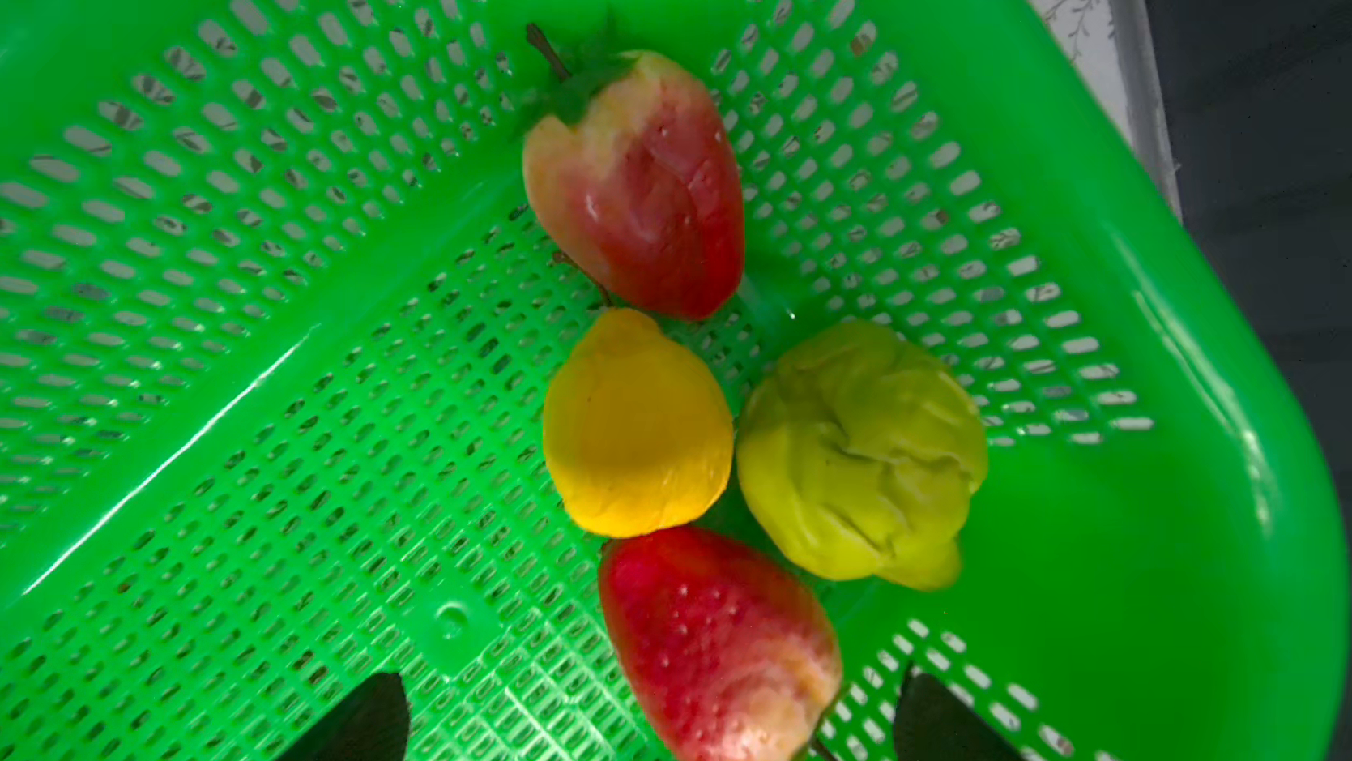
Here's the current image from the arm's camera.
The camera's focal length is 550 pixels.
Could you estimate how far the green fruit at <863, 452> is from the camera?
The green fruit at <863, 452> lies at roughly 13.6 centimetres from the camera.

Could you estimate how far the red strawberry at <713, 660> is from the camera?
The red strawberry at <713, 660> lies at roughly 14.8 centimetres from the camera.

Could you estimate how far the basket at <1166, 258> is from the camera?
The basket at <1166, 258> lies at roughly 10.8 centimetres from the camera.

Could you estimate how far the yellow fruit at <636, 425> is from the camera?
The yellow fruit at <636, 425> lies at roughly 13.7 centimetres from the camera.

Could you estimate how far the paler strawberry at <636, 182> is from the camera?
The paler strawberry at <636, 182> lies at roughly 14.3 centimetres from the camera.

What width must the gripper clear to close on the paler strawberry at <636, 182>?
The span of the paler strawberry at <636, 182> from edge to edge is 5.3 centimetres.

